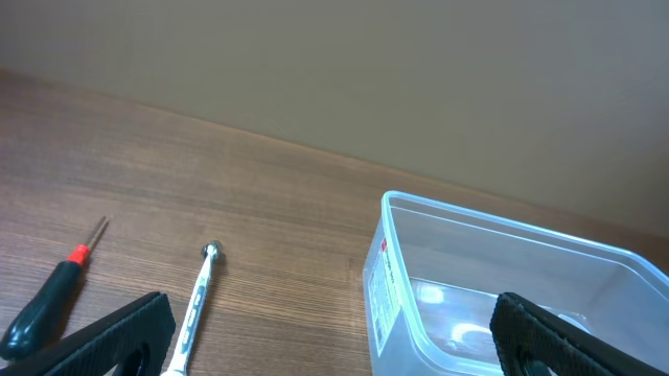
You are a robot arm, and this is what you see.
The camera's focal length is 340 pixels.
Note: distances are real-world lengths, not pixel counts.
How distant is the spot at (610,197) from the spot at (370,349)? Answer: 0.670 metres.
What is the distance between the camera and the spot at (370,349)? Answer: 0.288 metres.
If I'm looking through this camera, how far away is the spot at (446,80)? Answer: 0.558 metres.
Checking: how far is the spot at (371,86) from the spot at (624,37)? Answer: 0.399 metres.
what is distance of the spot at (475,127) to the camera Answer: 0.601 metres.
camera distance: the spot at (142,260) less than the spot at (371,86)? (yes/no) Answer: Yes.
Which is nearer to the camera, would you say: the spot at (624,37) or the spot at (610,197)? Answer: The spot at (624,37).
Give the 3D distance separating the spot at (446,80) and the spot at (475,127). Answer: 0.104 metres.
